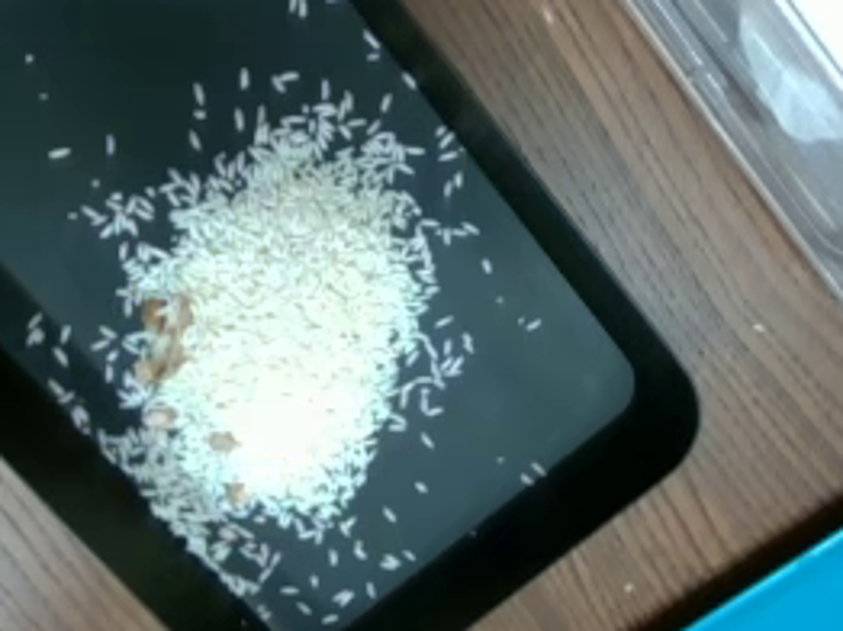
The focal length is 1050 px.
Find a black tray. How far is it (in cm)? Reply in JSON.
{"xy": [98, 1], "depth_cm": 34.2}
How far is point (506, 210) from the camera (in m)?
0.366
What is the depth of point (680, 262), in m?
0.376
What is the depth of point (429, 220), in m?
0.365
